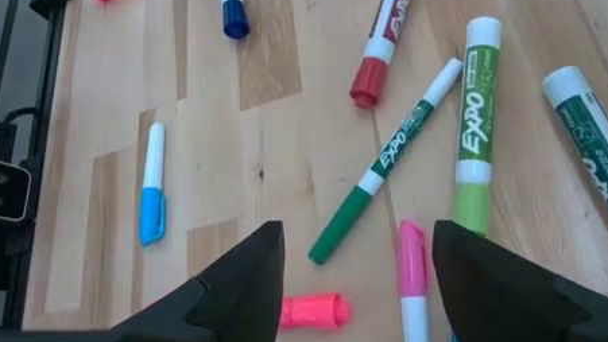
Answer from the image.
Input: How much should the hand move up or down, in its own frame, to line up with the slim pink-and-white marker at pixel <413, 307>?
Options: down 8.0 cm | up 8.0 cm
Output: down 8.0 cm
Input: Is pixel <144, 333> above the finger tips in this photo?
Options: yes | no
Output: no
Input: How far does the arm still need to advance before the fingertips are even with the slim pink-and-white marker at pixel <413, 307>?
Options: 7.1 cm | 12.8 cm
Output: 7.1 cm
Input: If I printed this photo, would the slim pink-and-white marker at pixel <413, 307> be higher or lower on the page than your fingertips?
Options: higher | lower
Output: lower
